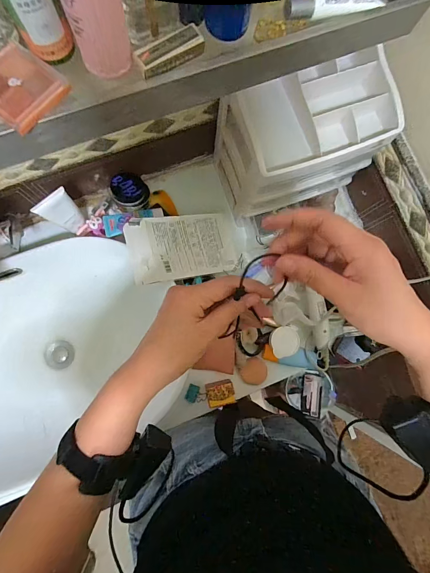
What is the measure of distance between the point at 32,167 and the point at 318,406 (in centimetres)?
117.9

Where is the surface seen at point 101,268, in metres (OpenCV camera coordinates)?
(-0.256, -0.040, 0.703)

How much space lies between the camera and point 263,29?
11.83 inches

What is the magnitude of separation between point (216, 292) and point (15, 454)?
68.0cm

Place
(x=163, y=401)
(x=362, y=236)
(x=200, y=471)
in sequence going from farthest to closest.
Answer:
(x=163, y=401), (x=200, y=471), (x=362, y=236)

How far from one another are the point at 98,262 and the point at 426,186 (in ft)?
2.09

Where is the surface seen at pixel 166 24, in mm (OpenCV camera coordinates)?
(-44, -240, 285)

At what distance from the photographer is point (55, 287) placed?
67.3 cm

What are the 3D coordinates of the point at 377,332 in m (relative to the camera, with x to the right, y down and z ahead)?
(0.126, 0.036, 0.242)

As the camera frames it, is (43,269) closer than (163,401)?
No

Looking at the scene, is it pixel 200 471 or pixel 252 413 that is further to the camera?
pixel 252 413

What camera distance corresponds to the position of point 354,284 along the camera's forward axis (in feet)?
0.77

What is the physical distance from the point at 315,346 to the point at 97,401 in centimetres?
46.6

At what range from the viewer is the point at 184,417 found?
0.59 metres

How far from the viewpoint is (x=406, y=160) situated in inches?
20.09

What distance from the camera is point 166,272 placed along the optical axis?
0.56 metres

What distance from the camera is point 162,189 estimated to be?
67.3 cm

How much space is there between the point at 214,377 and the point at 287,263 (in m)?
0.45

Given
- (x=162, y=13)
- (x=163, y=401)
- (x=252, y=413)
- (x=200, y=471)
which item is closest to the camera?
(x=162, y=13)

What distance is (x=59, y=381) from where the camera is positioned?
0.71 m

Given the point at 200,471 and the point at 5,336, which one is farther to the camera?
the point at 5,336

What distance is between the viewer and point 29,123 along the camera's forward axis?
0.26m

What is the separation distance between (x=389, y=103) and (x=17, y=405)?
89.8cm
